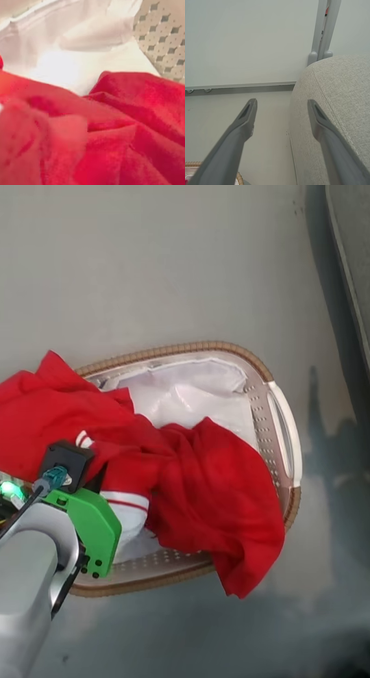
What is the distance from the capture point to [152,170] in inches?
6.38

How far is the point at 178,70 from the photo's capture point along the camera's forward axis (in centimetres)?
28.0

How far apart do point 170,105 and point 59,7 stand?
105 mm

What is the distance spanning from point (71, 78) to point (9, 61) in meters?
0.058

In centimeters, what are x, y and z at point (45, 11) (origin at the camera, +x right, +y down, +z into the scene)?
(-3.5, -5.8, 22.7)

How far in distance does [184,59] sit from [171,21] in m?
0.033

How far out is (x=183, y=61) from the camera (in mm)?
273

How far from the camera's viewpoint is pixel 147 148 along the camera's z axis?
17.6 centimetres

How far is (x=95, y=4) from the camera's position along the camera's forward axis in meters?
0.247

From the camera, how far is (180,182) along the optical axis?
0.171 m

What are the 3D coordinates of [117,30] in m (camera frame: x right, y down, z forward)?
(0.019, -0.050, 0.272)

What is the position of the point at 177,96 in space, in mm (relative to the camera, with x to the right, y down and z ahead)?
(52, 4, 207)

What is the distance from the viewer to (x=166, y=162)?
0.173 m

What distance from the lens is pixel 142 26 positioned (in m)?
0.276

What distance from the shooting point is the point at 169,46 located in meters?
0.273
